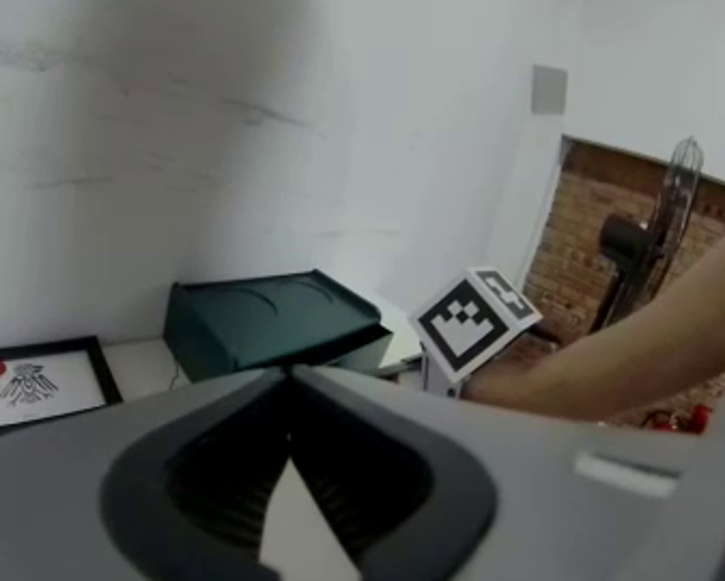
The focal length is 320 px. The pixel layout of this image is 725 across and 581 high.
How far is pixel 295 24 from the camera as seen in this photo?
0.294 meters

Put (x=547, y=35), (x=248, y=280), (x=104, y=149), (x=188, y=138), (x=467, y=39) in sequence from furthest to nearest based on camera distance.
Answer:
(x=547, y=35), (x=467, y=39), (x=248, y=280), (x=188, y=138), (x=104, y=149)

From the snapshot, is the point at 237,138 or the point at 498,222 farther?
the point at 498,222

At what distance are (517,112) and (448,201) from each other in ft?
2.138

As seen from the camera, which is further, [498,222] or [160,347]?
[498,222]

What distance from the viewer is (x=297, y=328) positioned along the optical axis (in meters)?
0.372

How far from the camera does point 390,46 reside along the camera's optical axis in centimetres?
43.8

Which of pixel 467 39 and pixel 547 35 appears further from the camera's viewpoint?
pixel 547 35

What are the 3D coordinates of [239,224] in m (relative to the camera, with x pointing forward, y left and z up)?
(0.368, 0.148, 0.077)

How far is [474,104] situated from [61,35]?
2.948 ft

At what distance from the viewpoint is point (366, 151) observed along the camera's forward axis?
0.504 meters

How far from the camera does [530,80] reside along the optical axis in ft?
3.921

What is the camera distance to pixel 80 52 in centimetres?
14.8

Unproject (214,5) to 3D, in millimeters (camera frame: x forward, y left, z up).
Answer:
(212, 130, 273)

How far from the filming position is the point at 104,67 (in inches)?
6.68

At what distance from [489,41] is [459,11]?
0.234 meters

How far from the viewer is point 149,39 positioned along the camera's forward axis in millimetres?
186

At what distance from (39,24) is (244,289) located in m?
0.355

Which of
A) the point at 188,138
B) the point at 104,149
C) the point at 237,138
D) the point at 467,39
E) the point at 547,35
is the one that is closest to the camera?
the point at 104,149

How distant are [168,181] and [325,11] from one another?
0.296 m

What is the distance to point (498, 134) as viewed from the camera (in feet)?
3.405

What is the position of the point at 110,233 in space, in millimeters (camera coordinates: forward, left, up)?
(246, 238, 46)

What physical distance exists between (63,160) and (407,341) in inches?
22.25
